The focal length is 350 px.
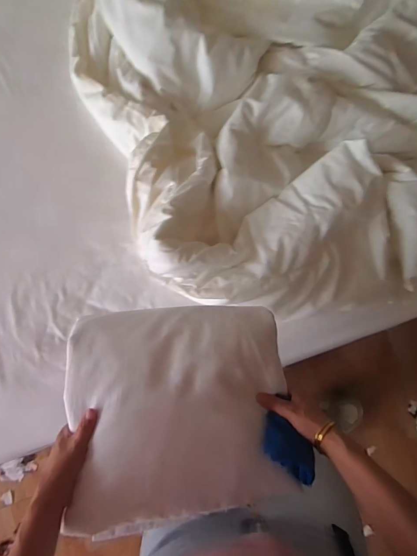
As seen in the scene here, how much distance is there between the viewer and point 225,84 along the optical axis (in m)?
0.778

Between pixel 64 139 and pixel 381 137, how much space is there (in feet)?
2.400

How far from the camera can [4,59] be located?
880 millimetres

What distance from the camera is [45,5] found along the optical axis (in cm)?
90.1

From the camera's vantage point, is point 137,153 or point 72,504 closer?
point 72,504

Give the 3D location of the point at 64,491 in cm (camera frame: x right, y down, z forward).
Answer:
(-18.6, 27.5, 44.4)

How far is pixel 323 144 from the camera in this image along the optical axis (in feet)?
2.600

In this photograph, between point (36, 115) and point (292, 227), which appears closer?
point (292, 227)

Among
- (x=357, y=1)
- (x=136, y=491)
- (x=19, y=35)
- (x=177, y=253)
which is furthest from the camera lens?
(x=19, y=35)

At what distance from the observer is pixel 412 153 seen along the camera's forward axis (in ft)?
2.607

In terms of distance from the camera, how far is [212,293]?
678 millimetres

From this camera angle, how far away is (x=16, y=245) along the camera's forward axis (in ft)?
2.652

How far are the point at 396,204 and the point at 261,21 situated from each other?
1.773ft

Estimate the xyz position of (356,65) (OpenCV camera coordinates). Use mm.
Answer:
(322, -464, 778)

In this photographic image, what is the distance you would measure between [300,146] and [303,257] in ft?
0.892

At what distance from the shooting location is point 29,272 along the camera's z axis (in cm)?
80.6

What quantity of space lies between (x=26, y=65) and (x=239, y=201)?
658mm

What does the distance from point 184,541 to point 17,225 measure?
727 millimetres

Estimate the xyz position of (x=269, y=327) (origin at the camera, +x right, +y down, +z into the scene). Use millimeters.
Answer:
(92, 75, 536)

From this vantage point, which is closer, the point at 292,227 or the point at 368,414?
the point at 292,227

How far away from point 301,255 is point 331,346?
236mm

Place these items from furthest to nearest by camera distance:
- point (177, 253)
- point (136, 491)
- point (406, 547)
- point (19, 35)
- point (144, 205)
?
point (19, 35) → point (144, 205) → point (177, 253) → point (136, 491) → point (406, 547)

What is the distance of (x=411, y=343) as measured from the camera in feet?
4.407
